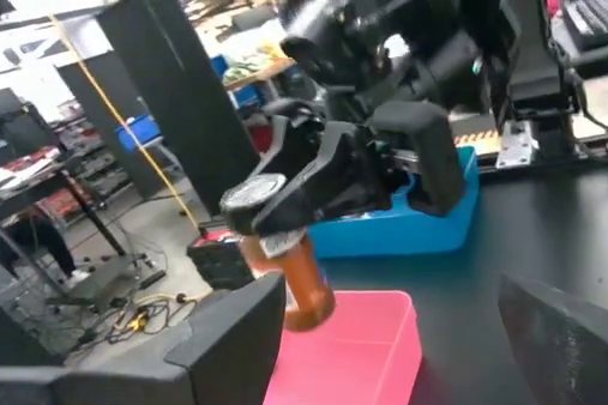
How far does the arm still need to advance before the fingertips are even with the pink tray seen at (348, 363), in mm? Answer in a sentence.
To be level with the pink tray seen at (348, 363), the gripper must still advance 227 millimeters.
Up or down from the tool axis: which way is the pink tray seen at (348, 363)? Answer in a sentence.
For pointing at the pink tray seen at (348, 363), the required vertical shift in the end effector's frame is down.
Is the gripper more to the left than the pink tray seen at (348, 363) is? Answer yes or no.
No.
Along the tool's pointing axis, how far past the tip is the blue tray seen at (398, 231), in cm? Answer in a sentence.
Measured along the approach axis, the fingertips are short of the blue tray seen at (398, 231) by 37.1 centimeters.
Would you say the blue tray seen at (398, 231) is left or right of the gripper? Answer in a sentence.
The blue tray seen at (398, 231) is positioned to the gripper's right.
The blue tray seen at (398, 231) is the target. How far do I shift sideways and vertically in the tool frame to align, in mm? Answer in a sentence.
The sideways and vertical offset from the gripper's axis to the blue tray seen at (398, 231) is 40 millimeters to the right and 131 millimeters down.
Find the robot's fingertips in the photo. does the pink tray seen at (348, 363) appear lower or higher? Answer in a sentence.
The pink tray seen at (348, 363) is lower in the photo.
